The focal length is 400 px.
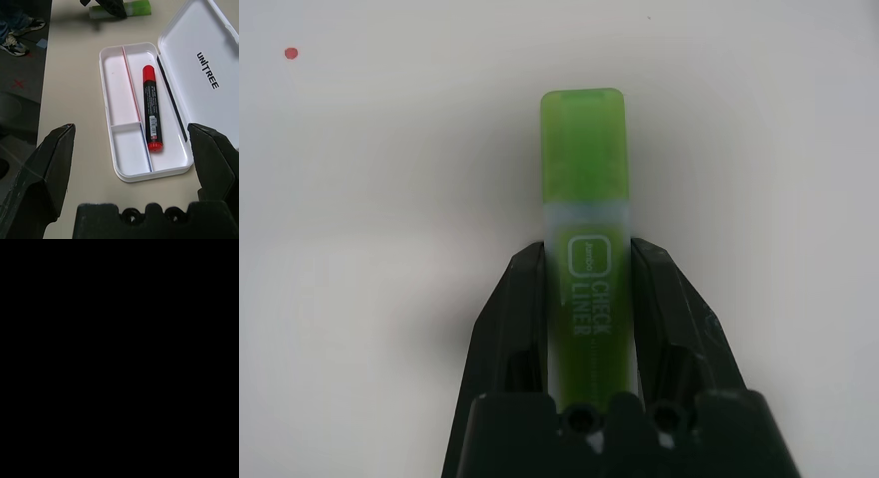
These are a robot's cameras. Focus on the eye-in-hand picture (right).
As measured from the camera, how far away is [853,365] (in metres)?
0.116

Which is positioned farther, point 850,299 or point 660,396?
point 850,299

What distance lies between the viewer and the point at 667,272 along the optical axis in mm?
96

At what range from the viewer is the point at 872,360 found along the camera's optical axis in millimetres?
116

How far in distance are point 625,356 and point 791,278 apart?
5.8 cm

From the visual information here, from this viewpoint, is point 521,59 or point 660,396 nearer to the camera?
point 660,396

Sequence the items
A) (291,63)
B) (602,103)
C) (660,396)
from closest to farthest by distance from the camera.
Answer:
(660,396) < (602,103) < (291,63)

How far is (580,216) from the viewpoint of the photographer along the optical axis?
0.108 metres

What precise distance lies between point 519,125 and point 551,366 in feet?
0.243

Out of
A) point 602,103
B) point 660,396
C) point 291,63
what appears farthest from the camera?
point 291,63

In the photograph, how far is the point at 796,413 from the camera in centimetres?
11.5

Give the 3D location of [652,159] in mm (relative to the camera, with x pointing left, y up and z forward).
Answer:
(-30, 25, 124)

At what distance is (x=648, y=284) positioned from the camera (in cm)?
9.5

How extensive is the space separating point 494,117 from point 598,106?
1.40 inches

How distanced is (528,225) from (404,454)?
7.8 centimetres

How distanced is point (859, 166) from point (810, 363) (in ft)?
0.209

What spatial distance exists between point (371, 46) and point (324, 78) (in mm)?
19

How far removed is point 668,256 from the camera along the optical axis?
103 millimetres

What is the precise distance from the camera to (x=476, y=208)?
0.125 m

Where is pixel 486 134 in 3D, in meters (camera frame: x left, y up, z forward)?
(0.023, 0.034, 0.125)

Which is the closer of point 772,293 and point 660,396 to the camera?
point 660,396

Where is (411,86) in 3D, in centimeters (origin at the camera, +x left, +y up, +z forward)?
(4.8, 5.0, 12.7)

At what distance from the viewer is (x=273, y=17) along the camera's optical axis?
0.132m
